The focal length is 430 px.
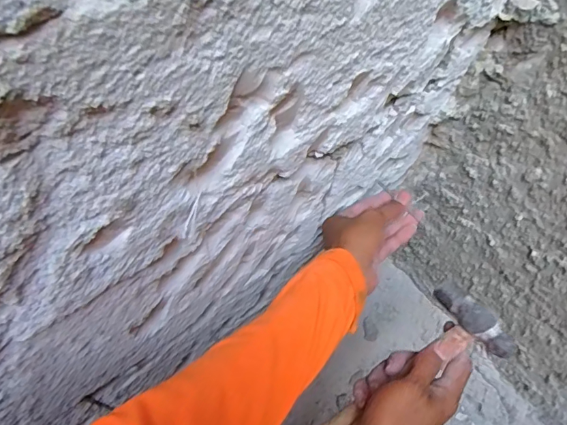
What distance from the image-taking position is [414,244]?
673 millimetres

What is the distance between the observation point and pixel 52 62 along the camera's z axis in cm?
15.4

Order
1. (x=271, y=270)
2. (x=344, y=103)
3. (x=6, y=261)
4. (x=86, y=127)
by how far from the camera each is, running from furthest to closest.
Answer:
(x=271, y=270)
(x=344, y=103)
(x=6, y=261)
(x=86, y=127)

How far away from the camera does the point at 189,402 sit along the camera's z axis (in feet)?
1.04

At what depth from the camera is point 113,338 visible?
1.212 ft

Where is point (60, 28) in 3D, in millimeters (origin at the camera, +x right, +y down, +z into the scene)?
(-77, -63, 148)

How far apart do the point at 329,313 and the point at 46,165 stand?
277 mm

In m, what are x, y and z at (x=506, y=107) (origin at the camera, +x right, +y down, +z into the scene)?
(0.213, -0.100, 0.439)

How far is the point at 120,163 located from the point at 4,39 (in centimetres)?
8.5

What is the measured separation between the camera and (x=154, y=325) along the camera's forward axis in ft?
1.36

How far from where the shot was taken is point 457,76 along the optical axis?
438 millimetres

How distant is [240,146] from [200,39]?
0.09 metres

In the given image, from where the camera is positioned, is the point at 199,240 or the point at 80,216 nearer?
the point at 80,216

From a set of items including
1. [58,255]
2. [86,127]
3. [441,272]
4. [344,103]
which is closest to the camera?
[86,127]

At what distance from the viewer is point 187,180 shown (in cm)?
27.1

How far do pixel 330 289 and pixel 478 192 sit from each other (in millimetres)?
236

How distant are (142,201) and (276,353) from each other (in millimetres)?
180

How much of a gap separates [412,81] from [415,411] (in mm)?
280

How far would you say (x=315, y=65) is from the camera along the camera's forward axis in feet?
0.87

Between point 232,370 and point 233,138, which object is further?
point 232,370

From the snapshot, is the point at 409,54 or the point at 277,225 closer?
the point at 409,54

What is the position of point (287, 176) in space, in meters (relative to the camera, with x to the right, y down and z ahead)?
(0.002, -0.029, 0.353)

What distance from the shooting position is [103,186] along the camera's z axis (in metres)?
0.22
